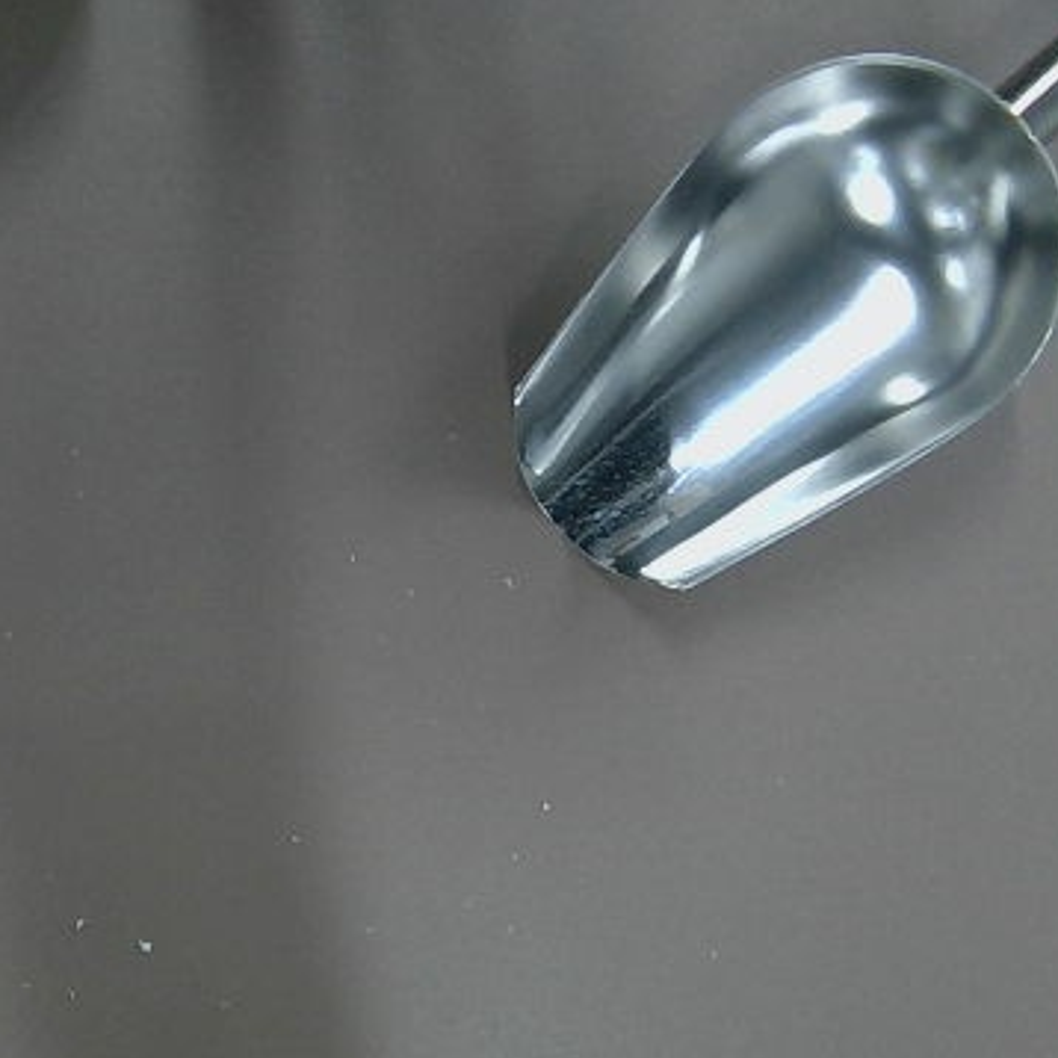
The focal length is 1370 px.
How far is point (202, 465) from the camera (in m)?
0.382
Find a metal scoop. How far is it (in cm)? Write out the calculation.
Pixel: (793, 317)
Opposite edges: (789, 78), (1053, 320)
Apparent span = √((1053 - 789)² + (320 - 78)²) = 358 px
Real span ≈ 8.9 cm
Distance from the camera = focal length · real span / apparent span = 1370 · 8.9 / 358 = 34.1 cm
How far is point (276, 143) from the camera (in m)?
0.381
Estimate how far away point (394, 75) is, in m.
0.380
